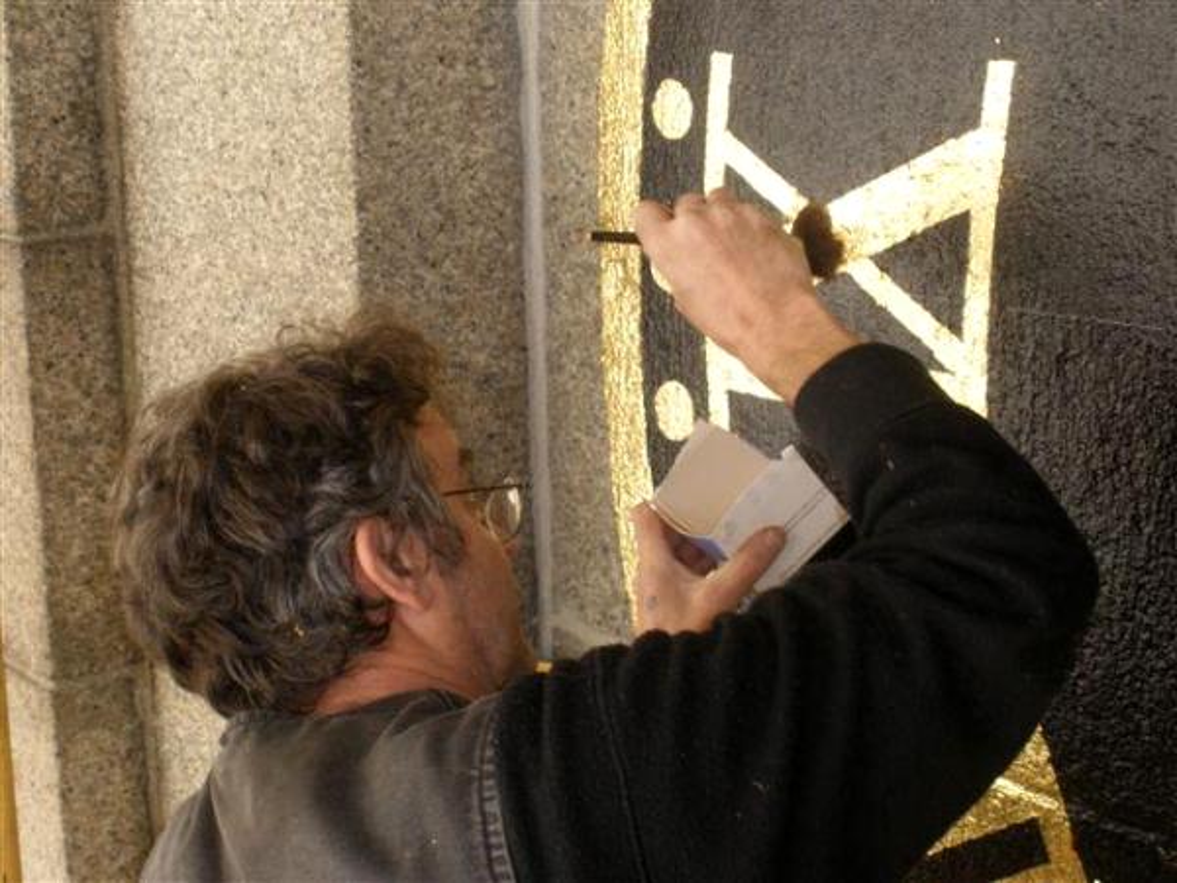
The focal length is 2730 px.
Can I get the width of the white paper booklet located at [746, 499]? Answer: Just about 0.2 ft.
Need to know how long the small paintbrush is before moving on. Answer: My estimate is 0.6 ft.
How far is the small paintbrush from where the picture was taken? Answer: Approximately 6.0 ft.
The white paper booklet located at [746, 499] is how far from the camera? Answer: I'd estimate 5.5 ft.
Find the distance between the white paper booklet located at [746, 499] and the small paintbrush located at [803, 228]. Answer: 0.7 ft
